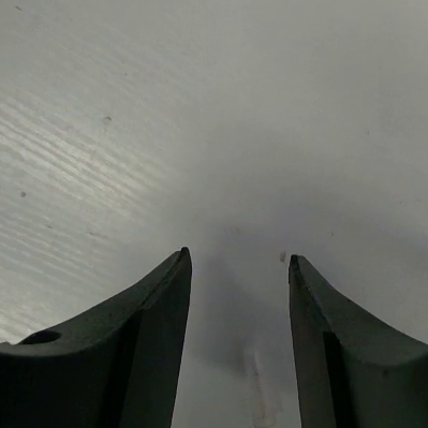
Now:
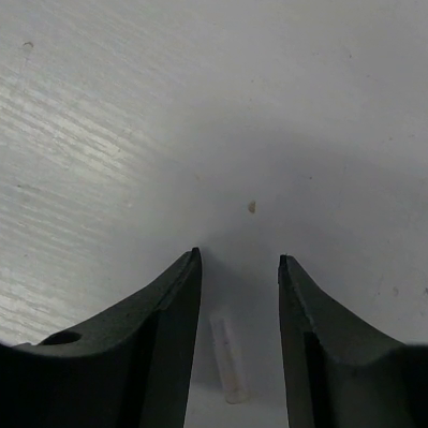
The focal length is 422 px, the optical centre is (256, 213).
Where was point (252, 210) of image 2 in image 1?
[282, 260]
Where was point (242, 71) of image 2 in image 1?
[279, 142]
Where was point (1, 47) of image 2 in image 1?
[84, 118]
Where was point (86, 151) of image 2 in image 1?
[146, 205]
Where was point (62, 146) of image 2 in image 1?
[127, 200]
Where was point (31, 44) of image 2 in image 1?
[108, 116]
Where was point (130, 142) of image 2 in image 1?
[183, 198]
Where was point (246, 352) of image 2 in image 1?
[271, 383]
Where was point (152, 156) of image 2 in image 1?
[201, 210]
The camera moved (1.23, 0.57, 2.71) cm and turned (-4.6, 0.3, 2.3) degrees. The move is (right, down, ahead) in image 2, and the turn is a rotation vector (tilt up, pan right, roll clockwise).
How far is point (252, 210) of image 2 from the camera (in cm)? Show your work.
In image 1: (282, 260)
Lens distortion: small
Corrected for the turn = (282, 260) rotated by (4.6, -0.3, -2.3) degrees = (281, 225)
Parallax in x = 281 − 252 = 29 px
Pixels from centre = 281 − 256 = 25 px
Depth = (focal length × move right − pixels from centre × move ahead) ÷ parallax = (422 × 1.23 − 25 × 2.71) ÷ 29 = (519.06 − 67.75) ÷ 29 = 451.31 ÷ 29 = 15.6 cm
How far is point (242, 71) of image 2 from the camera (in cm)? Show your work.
In image 1: (279, 142)
Lens distortion: small
Corrected for the turn = (279, 142) rotated by (4.6, -0.3, -2.3) degrees = (274, 106)
Parallax in y = 106 − 71 = 35 px
Pixels from centre = 106 − 213 = -107 px
Depth = (focal length × move down − pixels from centre × move ahead) ÷ parallax = (422 × 0.57 − (-107) × 2.71) ÷ 35 = (240.54 − (-289.97)) ÷ 35 = 530.51 ÷ 35 = 15.2 cm
